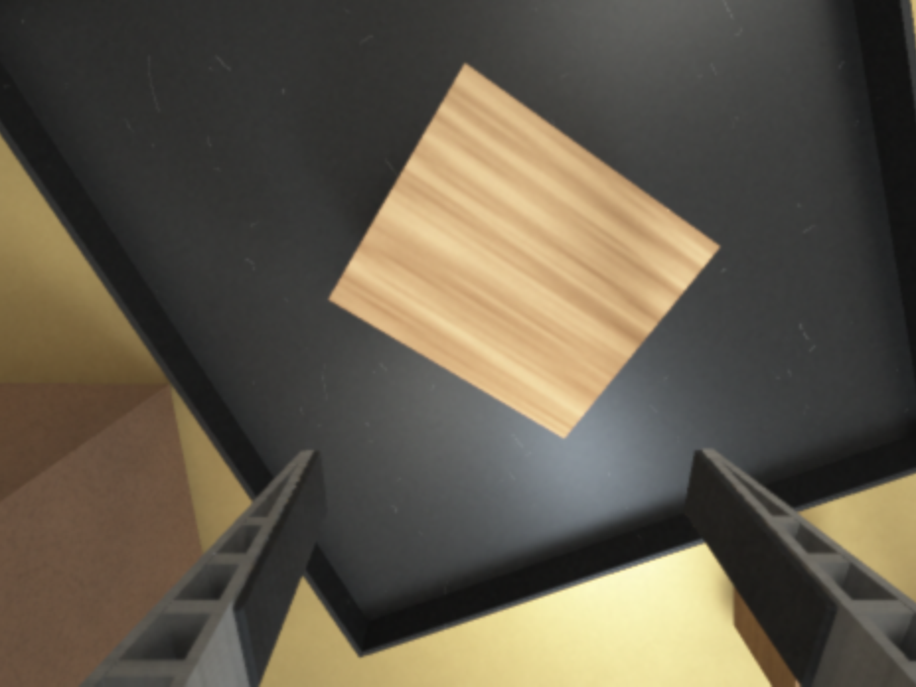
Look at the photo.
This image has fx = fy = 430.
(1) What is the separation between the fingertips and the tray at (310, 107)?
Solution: It's 12.2 centimetres.
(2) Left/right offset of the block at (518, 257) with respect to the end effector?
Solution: It comes to 0.3 centimetres to the right.
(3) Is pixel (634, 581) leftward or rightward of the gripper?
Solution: From what I can see, right.
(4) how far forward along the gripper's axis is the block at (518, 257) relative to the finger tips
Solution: Still 1.6 centimetres.
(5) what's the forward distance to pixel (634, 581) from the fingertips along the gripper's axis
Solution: Roughly 6.6 centimetres ahead of the tips.
